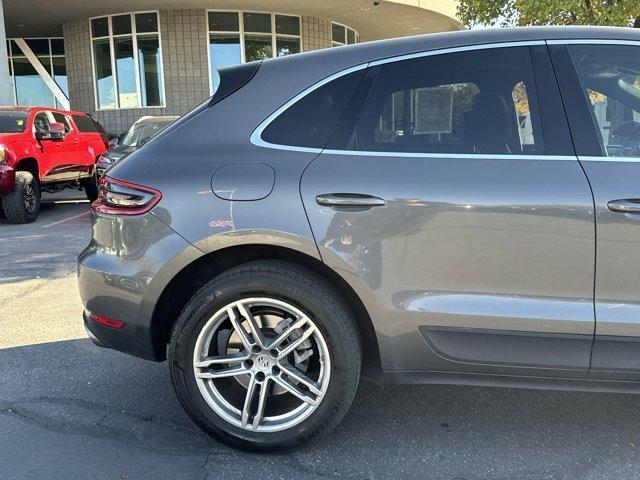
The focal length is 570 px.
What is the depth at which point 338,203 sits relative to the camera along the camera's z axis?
2322 millimetres

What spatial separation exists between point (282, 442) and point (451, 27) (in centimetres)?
1955

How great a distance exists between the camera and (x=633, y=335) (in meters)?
2.22

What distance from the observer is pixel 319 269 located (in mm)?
2449

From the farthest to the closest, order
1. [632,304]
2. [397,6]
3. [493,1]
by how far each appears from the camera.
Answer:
[397,6] → [493,1] → [632,304]

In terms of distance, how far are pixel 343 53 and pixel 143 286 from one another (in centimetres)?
136

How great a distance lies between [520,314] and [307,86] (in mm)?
1319

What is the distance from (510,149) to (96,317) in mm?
1998

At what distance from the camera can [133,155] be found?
8.62 feet

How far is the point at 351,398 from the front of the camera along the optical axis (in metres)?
2.45

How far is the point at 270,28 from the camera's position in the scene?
681 inches

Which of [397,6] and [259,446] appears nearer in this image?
[259,446]

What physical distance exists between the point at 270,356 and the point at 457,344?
81cm

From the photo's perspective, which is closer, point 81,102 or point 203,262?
point 203,262

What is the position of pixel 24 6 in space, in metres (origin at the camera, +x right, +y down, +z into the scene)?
(-8.28, -6.54, 15.87)

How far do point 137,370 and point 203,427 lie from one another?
3.48ft

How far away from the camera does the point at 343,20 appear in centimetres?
1866

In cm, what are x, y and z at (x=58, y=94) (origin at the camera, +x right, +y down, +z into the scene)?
(-943, -525, 2042)

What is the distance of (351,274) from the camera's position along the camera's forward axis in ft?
7.66

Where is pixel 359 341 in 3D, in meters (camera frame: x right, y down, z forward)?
(0.17, 0.44, 2.45)

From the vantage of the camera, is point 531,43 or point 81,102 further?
point 81,102

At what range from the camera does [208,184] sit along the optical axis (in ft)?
7.93

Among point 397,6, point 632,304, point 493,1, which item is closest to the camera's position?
point 632,304
